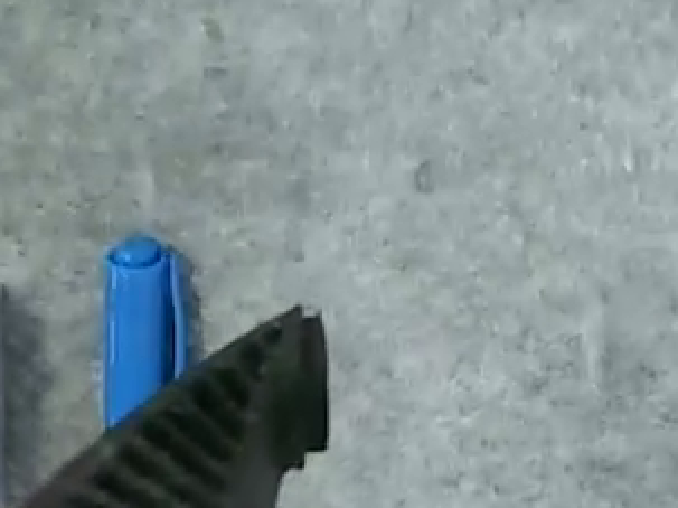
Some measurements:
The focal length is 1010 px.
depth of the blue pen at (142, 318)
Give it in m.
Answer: Estimated at 0.196 m.
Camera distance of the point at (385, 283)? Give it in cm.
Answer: Its depth is about 19.9 cm.
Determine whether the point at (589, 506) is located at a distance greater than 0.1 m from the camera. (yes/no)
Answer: yes
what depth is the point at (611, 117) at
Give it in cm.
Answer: Its depth is about 17.9 cm.
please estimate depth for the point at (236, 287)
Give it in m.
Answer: 0.203 m.
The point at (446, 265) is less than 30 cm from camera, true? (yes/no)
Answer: yes
